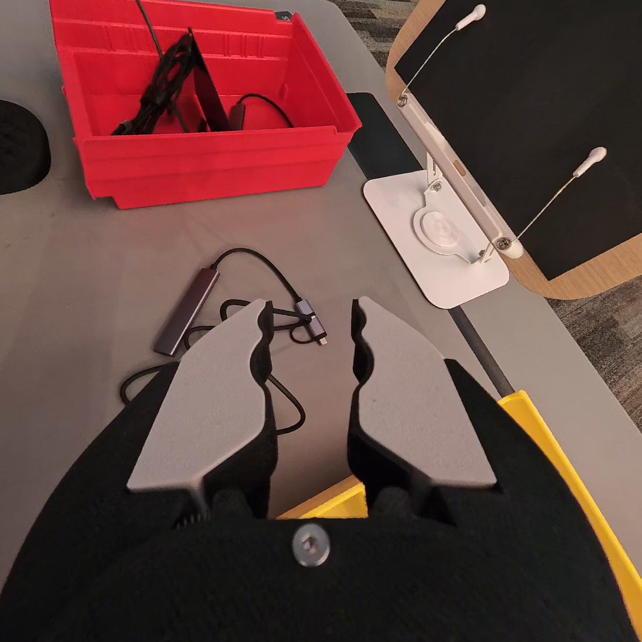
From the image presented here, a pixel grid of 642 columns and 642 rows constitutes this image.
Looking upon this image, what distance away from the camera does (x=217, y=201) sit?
402 mm

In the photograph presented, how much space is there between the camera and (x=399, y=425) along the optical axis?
75 millimetres

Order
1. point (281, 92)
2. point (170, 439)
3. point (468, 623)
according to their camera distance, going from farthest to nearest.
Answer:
point (281, 92) → point (170, 439) → point (468, 623)

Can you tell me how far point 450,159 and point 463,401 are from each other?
0.331 meters

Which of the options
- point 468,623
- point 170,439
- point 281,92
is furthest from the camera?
point 281,92

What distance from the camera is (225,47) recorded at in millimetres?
421

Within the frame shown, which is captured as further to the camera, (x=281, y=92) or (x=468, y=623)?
(x=281, y=92)

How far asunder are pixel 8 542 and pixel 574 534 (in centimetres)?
35.2

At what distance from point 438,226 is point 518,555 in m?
0.480

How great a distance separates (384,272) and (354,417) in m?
0.373

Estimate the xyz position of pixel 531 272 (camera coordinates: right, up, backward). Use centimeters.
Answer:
(19.9, 4.6, -30.6)

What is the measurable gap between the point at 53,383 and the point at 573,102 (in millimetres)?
501

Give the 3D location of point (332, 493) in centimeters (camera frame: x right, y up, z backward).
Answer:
(0.8, -13.1, -24.6)

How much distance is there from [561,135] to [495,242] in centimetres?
9.6

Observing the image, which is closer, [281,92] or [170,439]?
[170,439]

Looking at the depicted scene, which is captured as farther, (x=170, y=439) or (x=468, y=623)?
(x=170, y=439)

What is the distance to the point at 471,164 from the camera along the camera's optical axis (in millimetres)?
323

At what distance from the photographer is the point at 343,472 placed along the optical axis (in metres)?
0.320

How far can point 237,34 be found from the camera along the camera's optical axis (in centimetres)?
41.4

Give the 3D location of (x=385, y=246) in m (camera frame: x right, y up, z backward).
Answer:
(0.090, 0.105, -0.450)

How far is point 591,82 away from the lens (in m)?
0.257

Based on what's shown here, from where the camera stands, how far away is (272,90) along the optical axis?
1.628 feet

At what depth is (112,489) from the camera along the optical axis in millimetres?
61
